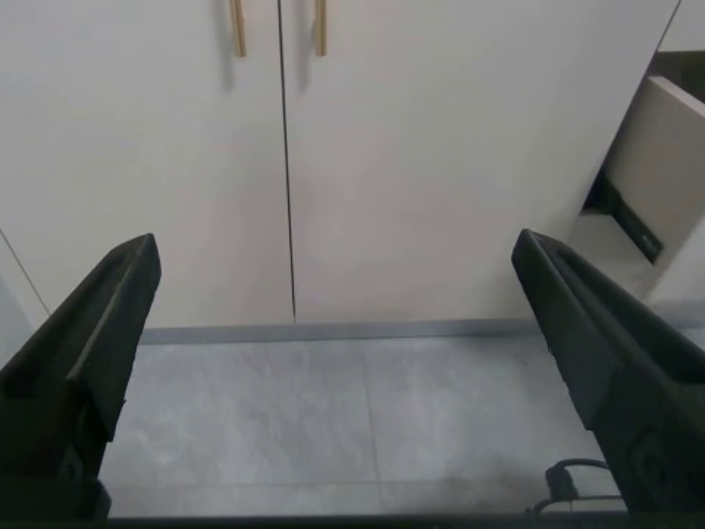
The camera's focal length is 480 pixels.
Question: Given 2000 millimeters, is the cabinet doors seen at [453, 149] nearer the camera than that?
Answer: Yes

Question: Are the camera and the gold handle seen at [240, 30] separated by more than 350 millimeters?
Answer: Yes

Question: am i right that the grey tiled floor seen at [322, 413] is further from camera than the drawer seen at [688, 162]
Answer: Yes

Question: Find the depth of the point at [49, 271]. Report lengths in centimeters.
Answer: The point at [49, 271] sits about 67.6 centimeters away.

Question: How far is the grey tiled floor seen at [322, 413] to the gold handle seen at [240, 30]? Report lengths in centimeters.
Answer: ~62.5 centimeters

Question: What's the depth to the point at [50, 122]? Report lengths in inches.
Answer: The depth is 20.7 inches.

